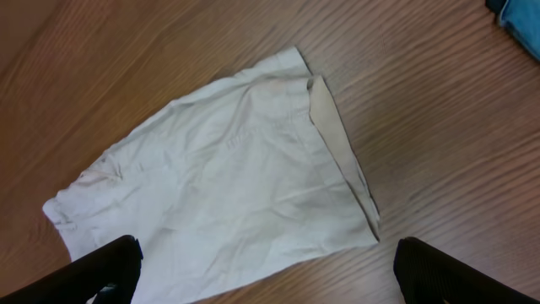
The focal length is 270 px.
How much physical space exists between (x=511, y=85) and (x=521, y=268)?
22.2 centimetres

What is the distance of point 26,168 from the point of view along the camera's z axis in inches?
20.75

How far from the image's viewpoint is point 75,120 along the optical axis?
18.69 inches

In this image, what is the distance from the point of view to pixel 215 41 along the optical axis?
1.264 ft

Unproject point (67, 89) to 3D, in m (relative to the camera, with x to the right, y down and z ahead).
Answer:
(-0.344, -0.105, 0.468)

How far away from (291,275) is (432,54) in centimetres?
35.7

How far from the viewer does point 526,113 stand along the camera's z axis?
1.002ft

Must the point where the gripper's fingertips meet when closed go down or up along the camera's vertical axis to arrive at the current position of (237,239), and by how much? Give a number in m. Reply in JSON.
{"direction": "down", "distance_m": 0.092}

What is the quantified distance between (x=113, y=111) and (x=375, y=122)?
0.407 metres

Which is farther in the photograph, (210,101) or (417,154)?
(210,101)

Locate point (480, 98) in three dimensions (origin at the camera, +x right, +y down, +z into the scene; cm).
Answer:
(24.7, -6.1, 31.4)

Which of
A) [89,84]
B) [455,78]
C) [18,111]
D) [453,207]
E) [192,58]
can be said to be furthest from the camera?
[18,111]

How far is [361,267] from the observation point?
38.7 centimetres

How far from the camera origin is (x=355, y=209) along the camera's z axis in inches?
14.08

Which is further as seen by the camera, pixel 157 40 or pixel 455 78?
pixel 157 40

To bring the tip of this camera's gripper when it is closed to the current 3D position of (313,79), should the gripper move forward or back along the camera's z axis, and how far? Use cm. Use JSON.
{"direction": "forward", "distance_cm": 25.9}

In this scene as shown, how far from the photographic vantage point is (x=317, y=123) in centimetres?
36.5

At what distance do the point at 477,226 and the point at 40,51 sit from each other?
0.717 meters

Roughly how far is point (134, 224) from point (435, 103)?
0.473 meters

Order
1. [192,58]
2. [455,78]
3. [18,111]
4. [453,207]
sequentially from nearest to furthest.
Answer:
[455,78], [453,207], [192,58], [18,111]

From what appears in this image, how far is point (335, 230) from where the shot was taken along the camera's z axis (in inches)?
14.18

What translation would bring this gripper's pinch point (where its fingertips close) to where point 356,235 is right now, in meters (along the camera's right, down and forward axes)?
(0.115, 0.074, 0.258)

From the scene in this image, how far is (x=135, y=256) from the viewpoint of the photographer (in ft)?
0.301

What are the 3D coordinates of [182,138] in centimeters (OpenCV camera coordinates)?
(-12.3, -1.7, 39.8)

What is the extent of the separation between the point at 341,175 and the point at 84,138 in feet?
1.435

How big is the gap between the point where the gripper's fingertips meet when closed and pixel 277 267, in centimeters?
31.8
